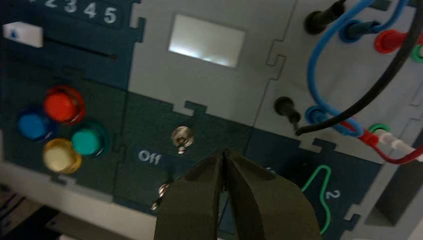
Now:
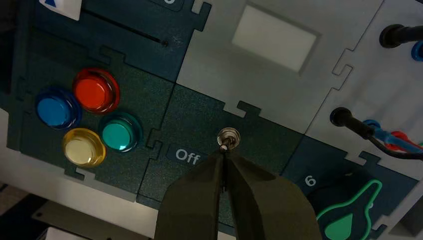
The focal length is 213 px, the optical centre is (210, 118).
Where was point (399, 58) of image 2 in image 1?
[327, 43]
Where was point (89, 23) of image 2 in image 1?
[50, 48]
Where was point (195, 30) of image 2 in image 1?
[135, 43]
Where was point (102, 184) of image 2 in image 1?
[82, 188]
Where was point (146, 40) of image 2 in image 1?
[98, 56]
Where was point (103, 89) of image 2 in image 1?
[69, 103]
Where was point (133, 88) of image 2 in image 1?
[93, 99]
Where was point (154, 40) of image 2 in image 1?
[104, 56]
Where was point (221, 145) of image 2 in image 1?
[176, 144]
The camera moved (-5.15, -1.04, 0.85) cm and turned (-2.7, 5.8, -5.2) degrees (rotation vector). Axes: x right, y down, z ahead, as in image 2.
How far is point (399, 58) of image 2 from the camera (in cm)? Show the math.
In image 1: (327, 43)
Lens distortion: small
Without the rotation = (327, 43) rotated by (2.7, -5.8, 5.2) degrees = (308, 45)
Shift in x = 308 - 399 = -91 px
Pixels from centre = 308 - 210 = 98 px
Depth = (focal length * move right - pixels from centre * move ahead) / shift = (213 * (-5.15) - 98 * 0.85) / (-91) = (-1096.95 - 83.3) / (-91) = -1180.25 / (-91) = 13.0 cm
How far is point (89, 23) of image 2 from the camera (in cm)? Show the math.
In image 1: (50, 48)
Lens distortion: small
Without the rotation = (50, 48) rotated by (2.7, -5.8, 5.2) degrees = (18, 13)
Shift in x = 18 - 89 = -71 px
Pixels from centre = 18 - 210 = -192 px
Depth = (focal length * move right - pixels from centre * move ahead) / shift = (213 * (-5.15) - (-192) * 0.85) / (-71) = (-1096.95 - (-163.2)) / (-71) = -933.75 / (-71) = 13.2 cm
